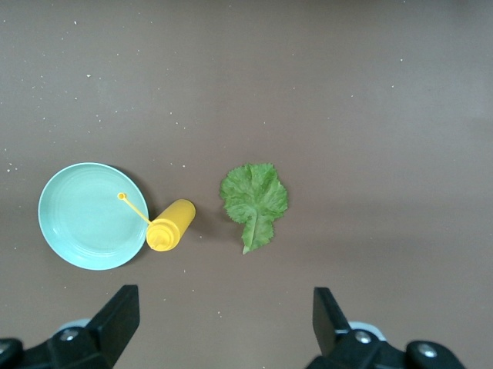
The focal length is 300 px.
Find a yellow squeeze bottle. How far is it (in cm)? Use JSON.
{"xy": [166, 230], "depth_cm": 40.3}
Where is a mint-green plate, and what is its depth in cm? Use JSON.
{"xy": [89, 227], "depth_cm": 55.1}
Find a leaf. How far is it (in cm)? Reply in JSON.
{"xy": [254, 195], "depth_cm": 53.6}
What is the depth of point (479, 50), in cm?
50.9
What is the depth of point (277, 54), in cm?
51.1
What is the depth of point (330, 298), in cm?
13.4
